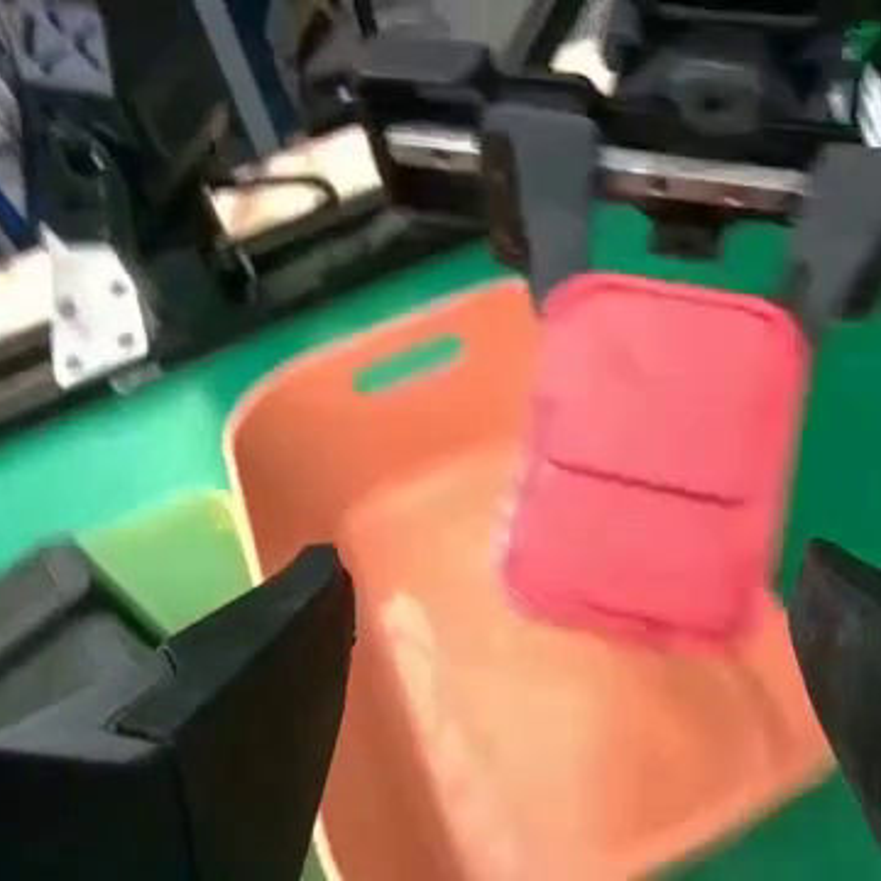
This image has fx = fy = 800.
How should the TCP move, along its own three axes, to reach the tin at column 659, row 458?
Right: 0.7 in, up: 0.3 in and forward: 1.1 in
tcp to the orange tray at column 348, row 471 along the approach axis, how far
Roughly 8.3 in
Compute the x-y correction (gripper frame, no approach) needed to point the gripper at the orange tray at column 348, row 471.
Left: 2.9 in and down: 2.6 in
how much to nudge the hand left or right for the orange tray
Left: 2.9 in
